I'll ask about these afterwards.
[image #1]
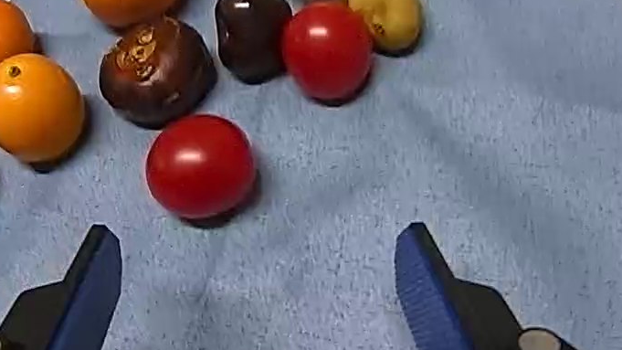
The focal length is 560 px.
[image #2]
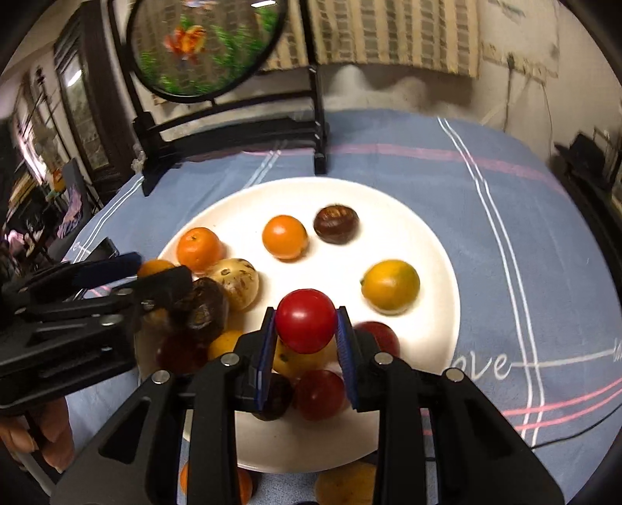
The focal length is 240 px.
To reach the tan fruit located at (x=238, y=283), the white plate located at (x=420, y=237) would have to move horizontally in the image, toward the left.
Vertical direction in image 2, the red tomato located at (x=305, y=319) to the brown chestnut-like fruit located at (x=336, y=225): up.
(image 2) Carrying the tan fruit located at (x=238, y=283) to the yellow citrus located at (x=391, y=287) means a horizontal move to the right in the frame.
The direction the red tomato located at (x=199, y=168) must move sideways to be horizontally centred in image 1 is right.
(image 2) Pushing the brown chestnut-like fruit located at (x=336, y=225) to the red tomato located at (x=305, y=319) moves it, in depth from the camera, closer
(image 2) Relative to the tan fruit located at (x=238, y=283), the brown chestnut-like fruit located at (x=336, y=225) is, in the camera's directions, 7.4 cm right, 4.6 cm up and 4.0 cm forward.
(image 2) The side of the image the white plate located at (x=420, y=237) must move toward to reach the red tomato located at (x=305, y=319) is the left.
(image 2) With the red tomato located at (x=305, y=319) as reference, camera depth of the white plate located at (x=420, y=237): farther.
